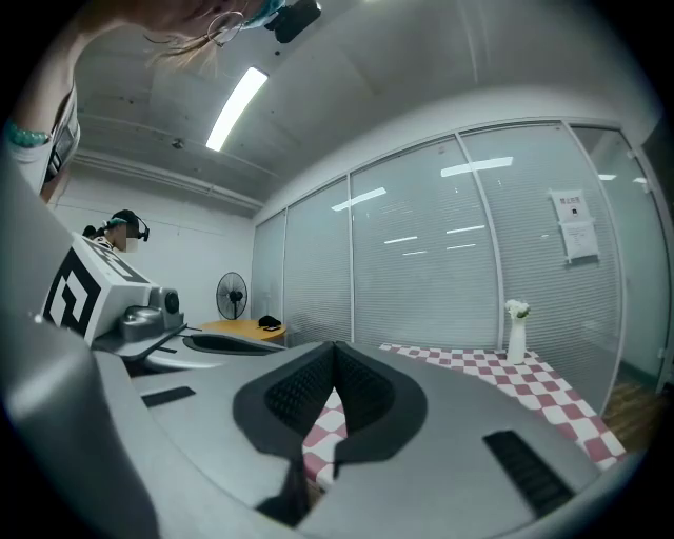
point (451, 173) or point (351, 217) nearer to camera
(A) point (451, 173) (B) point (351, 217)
A

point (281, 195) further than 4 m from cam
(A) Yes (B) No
B

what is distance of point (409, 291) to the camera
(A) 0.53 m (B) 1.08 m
B

